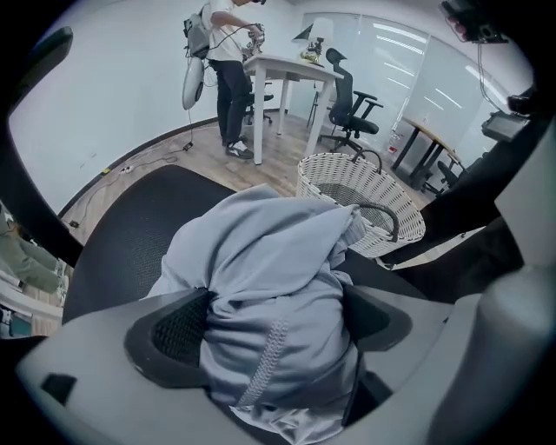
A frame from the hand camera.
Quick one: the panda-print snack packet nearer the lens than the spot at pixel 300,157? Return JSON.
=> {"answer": null}
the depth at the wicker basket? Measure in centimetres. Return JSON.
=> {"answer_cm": 54.9}
